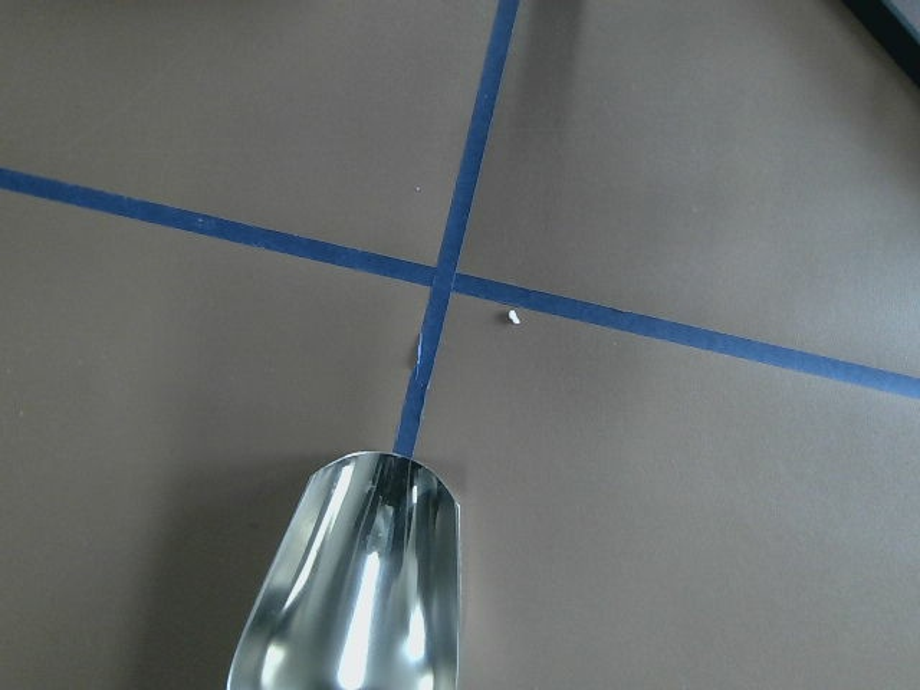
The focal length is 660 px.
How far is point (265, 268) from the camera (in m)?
0.327
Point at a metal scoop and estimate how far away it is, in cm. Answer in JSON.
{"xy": [355, 607], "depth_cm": 30.0}
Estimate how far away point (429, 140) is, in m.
0.331
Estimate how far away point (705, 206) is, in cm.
33.4
